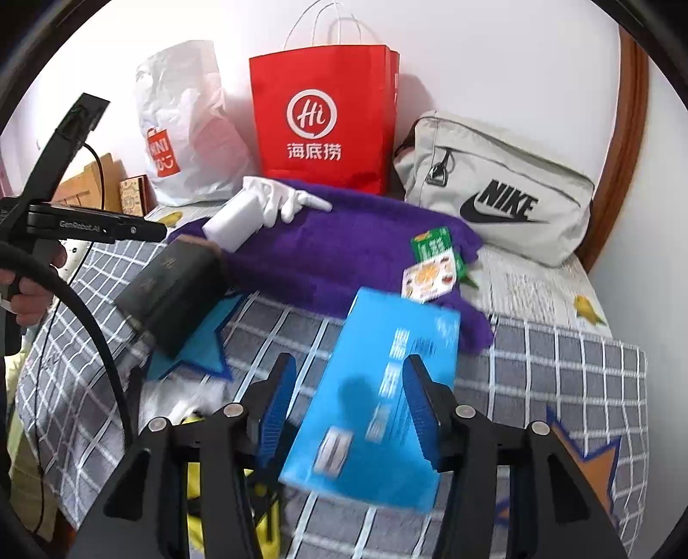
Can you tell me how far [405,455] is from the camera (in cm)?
12.3

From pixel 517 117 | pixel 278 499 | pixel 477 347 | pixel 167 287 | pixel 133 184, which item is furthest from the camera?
pixel 133 184

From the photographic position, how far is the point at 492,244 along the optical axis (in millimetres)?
366

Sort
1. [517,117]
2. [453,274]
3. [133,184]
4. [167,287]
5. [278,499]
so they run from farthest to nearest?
[133,184], [517,117], [453,274], [167,287], [278,499]

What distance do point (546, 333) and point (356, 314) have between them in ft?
0.720

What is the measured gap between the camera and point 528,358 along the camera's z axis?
8.66 inches

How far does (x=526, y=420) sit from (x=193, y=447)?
0.820 feet

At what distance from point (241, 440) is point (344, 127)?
40.9 centimetres

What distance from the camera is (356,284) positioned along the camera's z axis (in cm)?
29.6

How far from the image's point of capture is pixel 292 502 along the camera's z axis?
0.465 feet

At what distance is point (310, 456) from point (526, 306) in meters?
0.300

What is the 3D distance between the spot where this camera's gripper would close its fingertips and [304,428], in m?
0.051

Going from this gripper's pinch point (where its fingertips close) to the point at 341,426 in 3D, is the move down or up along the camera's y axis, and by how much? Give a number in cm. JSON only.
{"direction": "down", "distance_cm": 4.0}

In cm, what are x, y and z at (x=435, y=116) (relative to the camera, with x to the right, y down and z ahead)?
(13.1, -26.6, 32.3)

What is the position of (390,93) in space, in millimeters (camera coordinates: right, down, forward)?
(63, -303, 320)

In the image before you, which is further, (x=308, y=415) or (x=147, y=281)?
(x=147, y=281)

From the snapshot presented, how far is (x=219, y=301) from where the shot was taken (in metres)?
0.276

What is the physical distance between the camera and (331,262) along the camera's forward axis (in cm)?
32.1

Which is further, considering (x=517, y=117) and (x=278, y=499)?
(x=517, y=117)

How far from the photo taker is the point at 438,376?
6.25 inches

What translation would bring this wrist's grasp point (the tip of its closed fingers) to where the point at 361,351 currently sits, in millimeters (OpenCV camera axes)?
(7, 3, 45)

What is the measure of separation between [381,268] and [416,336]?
15.0 centimetres

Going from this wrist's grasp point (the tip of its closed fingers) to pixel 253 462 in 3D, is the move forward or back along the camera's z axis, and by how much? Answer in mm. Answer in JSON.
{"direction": "back", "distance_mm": 67}

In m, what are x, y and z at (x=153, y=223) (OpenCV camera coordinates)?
(-0.170, -0.060, 0.179)

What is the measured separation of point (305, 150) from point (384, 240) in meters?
0.205

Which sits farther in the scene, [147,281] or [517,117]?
[517,117]

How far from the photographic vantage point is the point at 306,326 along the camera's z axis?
258 mm
